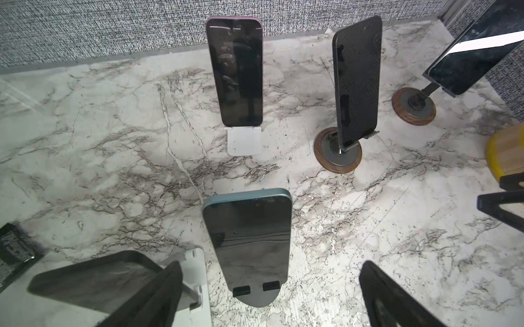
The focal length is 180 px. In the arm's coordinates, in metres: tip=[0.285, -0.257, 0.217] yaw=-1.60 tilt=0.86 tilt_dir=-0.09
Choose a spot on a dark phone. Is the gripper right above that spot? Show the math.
Dark phone: at (93, 277)
Spot straight below the gripper: (261, 261)
Gap right in the image: about -0.120 m
Gap up in the image: about -0.005 m
Image right, in the arm's axes = (cos(yaw), sin(yaw)) = (cos(-1.60), sin(-1.60)) = (-0.029, -1.000)
Image up, in the arm's axes = (-sin(yaw), cos(yaw)) = (1.000, -0.029)
Move = gap right * image right + gap up * image up = -0.120 * (-0.029, -1.000) + (-0.005) * (1.000, -0.029) = (-0.002, 0.120) m
Target = tip + move = (0.285, -0.257) + (-0.002, 0.120) = (0.283, -0.137) m
Distance to move = sqrt((-0.002)^2 + 0.120^2) = 0.120 m
Lined up (within 0.02 m)? 0.120 >= 0.02, so no
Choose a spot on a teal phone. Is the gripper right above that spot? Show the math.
Teal phone: at (249, 238)
Spot straight below the gripper: (261, 261)
Gap right in the image: about -0.012 m
Gap up in the image: about 0.020 m
Image right, in the arm's axes = (cos(yaw), sin(yaw)) = (cos(-1.60), sin(-1.60)) = (-0.029, -1.000)
Image up, in the arm's axes = (-sin(yaw), cos(yaw)) = (1.000, -0.029)
Move = gap right * image right + gap up * image up = -0.012 * (-0.029, -1.000) + 0.020 * (1.000, -0.029) = (0.020, 0.011) m
Target = tip + move = (0.285, -0.257) + (0.020, 0.011) = (0.305, -0.246) m
Distance to move = sqrt(0.020^2 + 0.011^2) = 0.023 m
Lined up (within 0.02 m)? 0.023 >= 0.02, so no
